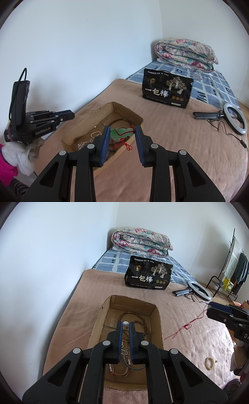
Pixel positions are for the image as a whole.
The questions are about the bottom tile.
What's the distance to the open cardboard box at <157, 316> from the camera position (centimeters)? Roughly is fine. 28 centimetres.
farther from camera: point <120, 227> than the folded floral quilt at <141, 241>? Yes.
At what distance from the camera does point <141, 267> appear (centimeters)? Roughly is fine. 42 centimetres.
